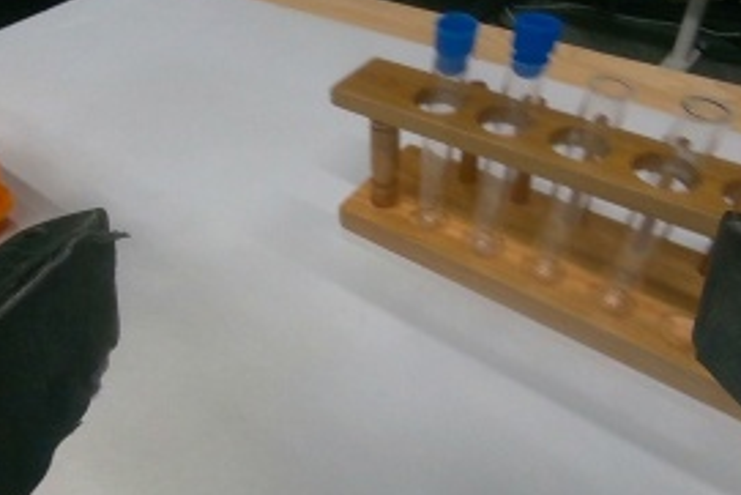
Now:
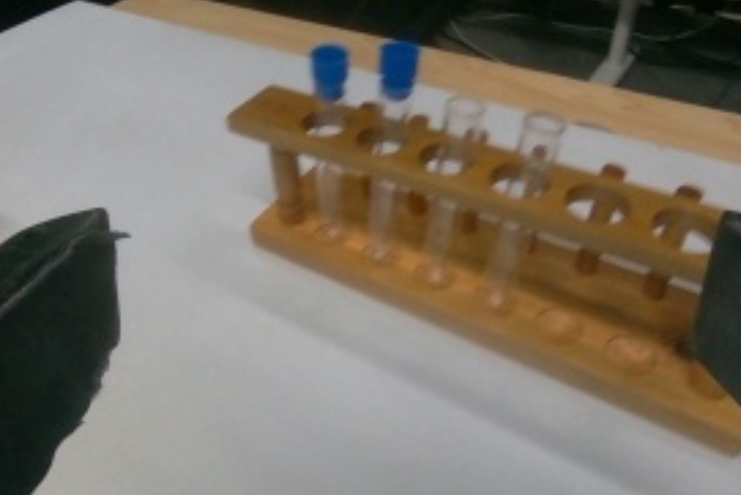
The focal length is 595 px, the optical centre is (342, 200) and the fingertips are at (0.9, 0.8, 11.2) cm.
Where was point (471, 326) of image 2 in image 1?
[585, 327]
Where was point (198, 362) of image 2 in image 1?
[287, 347]
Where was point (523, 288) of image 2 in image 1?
[647, 290]
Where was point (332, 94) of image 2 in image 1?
[452, 68]
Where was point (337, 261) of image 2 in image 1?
[435, 248]
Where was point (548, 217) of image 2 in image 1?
[701, 212]
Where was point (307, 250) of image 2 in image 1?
[402, 234]
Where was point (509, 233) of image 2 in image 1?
[635, 230]
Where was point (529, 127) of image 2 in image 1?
[687, 113]
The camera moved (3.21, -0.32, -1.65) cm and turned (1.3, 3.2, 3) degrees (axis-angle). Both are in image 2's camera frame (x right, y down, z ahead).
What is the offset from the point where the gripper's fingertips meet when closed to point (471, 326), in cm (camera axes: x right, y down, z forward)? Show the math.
In image 1: (585, 327)
Lens distortion: small
Without the rotation = (585, 327) rotated by (-1.3, -3.2, -3) degrees = (555, 326)
Shift in x = 555 − 471 = 84 px
Pixels from centre = 555 − 342 = 213 px
Depth = (focal length × move right − pixels from centre × move ahead) ÷ shift = (595 × 3.21 − 213 × (-1.65)) ÷ 84 = (1909.95 − (-351.45)) ÷ 84 = 2261.4 ÷ 84 = 26.9 cm
Right of the camera = (x − centre x) × depth ÷ focal length = (471 − 342) × 26.9 ÷ 595 = 5.8 cm
Down from the camera = (y − centre y) × depth ÷ focal length = (326 − 200) × 26.9 ÷ 595 = 5.7 cm
From the fingertips = (right, down, depth) − fingertips = (5.8, 5.7, 26.9) − (0.9, 0.8, 11.2) = (4.9, 4.9, 15.7) cm
Between the fingers? no
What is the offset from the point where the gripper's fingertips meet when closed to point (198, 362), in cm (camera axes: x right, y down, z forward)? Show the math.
In image 1: (287, 347)
Lens distortion: small
Without the rotation = (287, 347) rotated by (-1.3, -3.2, -3) degrees = (261, 366)
Shift in x = 261 − 198 = 63 px
Pixels from centre = 261 − 342 = -81 px
Depth = (focal length × move right − pixels from centre × move ahead) ÷ shift = (595 × 3.21 − (-81) × (-1.65)) ÷ 63 = (1909.95 − 133.65) ÷ 63 = 1776.3 ÷ 63 = 28.2 cm
Right of the camera = (x − centre x) × depth ÷ focal length = (198 − 342) × 28.2 ÷ 595 = -6.8 cm
Down from the camera = (y − centre y) × depth ÷ focal length = (362 − 200) × 28.2 ÷ 595 = 7.7 cm
From the fingertips = (right, down, depth) − fingertips = (-6.8, 7.7, 28.2) − (0.9, 0.8, 11.2) = (-7.7, 6.9, 17.0) cm
Between the fingers? no
